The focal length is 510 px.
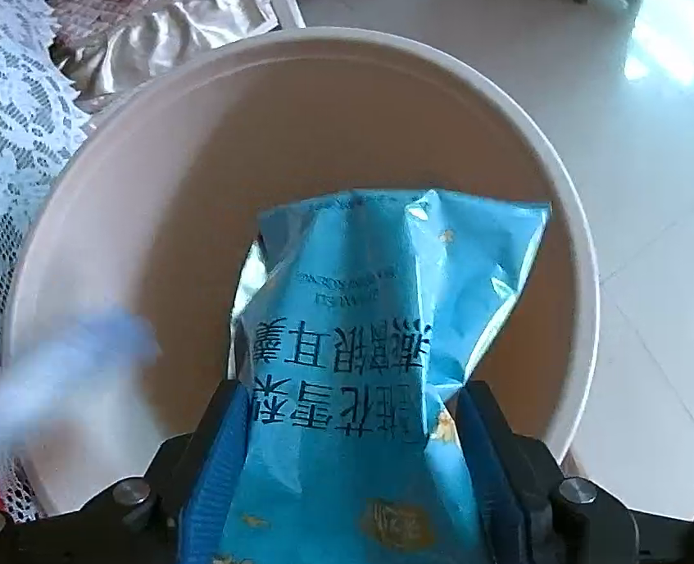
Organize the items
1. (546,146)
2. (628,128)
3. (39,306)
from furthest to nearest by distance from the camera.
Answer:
(628,128)
(39,306)
(546,146)

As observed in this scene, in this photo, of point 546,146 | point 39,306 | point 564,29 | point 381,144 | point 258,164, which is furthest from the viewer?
point 564,29

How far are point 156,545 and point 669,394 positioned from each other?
2.982 ft

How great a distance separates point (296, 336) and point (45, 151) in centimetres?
39.3

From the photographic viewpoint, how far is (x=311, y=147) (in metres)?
0.291

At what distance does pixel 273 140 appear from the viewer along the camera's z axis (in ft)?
0.942

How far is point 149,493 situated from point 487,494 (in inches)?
2.37

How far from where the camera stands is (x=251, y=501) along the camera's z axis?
98mm

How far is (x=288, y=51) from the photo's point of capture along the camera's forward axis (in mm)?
231

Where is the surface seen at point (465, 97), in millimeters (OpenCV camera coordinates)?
(51, -78, 201)

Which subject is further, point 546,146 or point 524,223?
point 546,146

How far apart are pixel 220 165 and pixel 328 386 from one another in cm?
22.0

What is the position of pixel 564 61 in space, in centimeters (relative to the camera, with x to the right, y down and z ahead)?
(49.8, -49.9, 100.4)

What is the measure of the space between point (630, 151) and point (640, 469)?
0.623 metres

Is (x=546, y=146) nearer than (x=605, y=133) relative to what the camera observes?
Yes

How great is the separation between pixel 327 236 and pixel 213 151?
0.617ft

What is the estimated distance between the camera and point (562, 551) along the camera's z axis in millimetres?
66

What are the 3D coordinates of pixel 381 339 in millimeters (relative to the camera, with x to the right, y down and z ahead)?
(7, 13, 109)

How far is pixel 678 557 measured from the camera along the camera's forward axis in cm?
6.0

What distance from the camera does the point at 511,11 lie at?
3.532 feet

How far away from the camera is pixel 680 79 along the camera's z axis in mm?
928

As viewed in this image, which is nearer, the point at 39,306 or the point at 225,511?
the point at 225,511

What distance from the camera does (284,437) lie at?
0.350 ft
